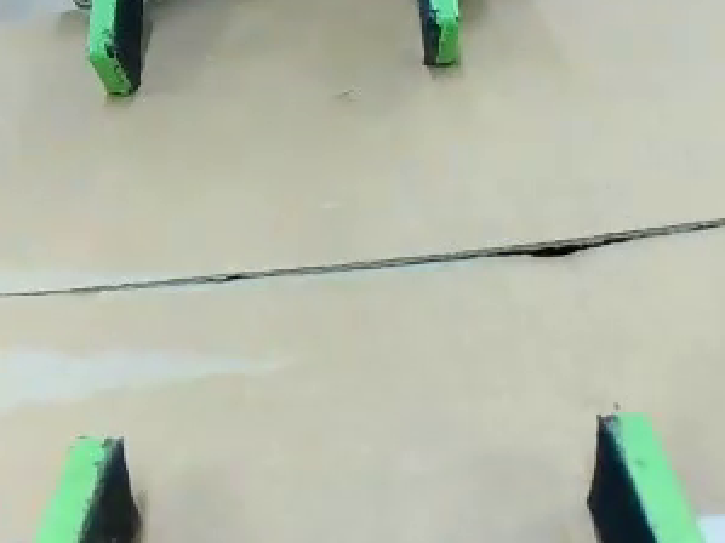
The spot at pixel 544,386 is less than 70 millimeters from camera, true?
[1] No
[2] Yes
1
Under 400 millimeters from the camera, the spot at pixel 544,175?
[1] No
[2] Yes
2
Depth-wise, which is further back, the spot at pixel 723,124 or the spot at pixel 175,13?
[1] the spot at pixel 175,13
[2] the spot at pixel 723,124
1
What's the length of the vector from the spot at pixel 544,175 to the spot at pixel 723,124?
[1] 227 millimeters
[2] 138 millimeters
[3] 51 millimeters
[4] 84 millimeters
3
what is distance of the spot at pixel 345,105 to the camera
[1] 380 millimeters
[2] 229 millimeters
2
Compute the depth of the spot at pixel 241,178 in camera coordinates.
[1] 208 millimeters
[2] 121 millimeters
1
